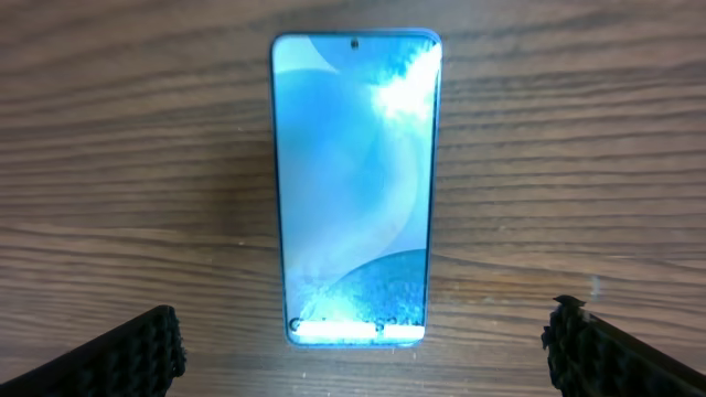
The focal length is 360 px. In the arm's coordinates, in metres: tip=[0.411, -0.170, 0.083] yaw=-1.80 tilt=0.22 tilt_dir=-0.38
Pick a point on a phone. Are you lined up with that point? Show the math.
Phone: pixel (356, 78)
Spot straight below the gripper: (346, 226)
Gap right in the picture ≈ 0.004 m
Gap up in the picture ≈ 0.070 m
Picture right, in the arm's axes = (cos(yaw), sin(yaw)) = (cos(-1.80), sin(-1.80)) = (-0.227, -0.974)
Picture up, in the arm's axes = (-sin(yaw), cos(yaw)) = (0.974, -0.227)
Move = gap right * picture right + gap up * picture up = 0.004 * (-0.227, -0.974) + 0.070 * (0.974, -0.227) = (0.067, -0.020) m
Goal = tip + move = (0.411, -0.170) + (0.067, -0.020) = (0.478, -0.190) m
Length of the move = sqrt(0.067^2 + (-0.020)^2) = 0.070 m
Lined up (within 0.02 m)? 0.070 >= 0.02, so no
